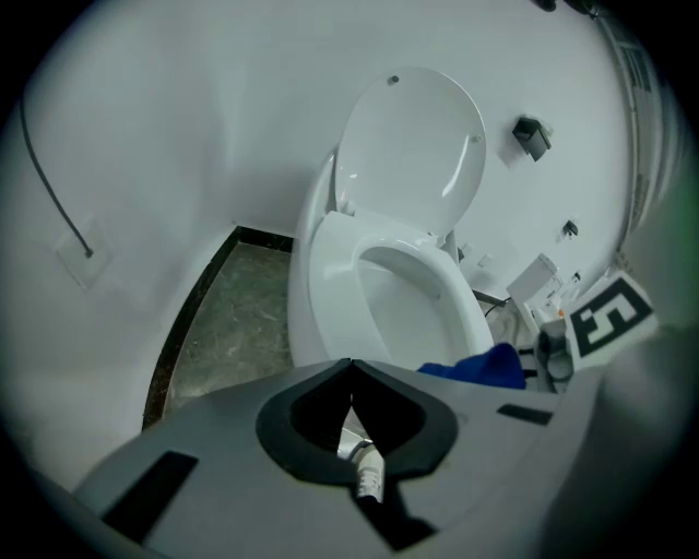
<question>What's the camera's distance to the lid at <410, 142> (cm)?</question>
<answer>29.0 centimeters</answer>
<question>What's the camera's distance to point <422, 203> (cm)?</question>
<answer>37.0 centimeters</answer>
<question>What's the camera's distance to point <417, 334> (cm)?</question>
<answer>39.8 centimeters</answer>
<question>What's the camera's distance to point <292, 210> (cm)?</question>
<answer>64.4 centimeters</answer>
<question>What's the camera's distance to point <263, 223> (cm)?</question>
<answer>66.9 centimeters</answer>
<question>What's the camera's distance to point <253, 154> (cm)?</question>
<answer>47.2 centimeters</answer>
